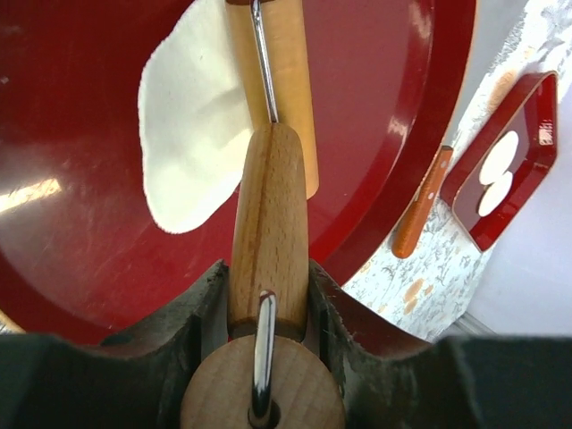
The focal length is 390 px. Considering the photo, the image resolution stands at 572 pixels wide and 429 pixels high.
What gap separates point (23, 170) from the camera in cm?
14.7

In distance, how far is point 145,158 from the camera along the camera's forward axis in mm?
174

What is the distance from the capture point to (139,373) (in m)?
0.053

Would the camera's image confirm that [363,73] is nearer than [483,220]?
Yes

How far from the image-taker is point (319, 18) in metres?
0.201

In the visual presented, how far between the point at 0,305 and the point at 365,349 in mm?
153

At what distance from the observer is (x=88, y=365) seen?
0.137 ft

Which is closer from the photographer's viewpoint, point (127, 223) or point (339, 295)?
point (339, 295)

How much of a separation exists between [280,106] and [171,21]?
0.057 metres

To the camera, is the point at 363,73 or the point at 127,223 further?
the point at 363,73

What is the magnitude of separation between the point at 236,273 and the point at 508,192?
54.4cm

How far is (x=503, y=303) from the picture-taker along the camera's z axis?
714mm

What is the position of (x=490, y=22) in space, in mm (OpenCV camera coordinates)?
(159, -150, 310)

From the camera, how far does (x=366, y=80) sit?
0.816 feet

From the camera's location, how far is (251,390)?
3.10 inches

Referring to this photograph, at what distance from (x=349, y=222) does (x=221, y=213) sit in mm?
130

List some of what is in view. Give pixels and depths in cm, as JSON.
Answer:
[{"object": "dough", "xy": [191, 134], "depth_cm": 18.3}, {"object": "wooden roller", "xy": [290, 71], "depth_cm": 16.1}]

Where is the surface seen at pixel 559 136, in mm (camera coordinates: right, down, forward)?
(368, -105, 536)
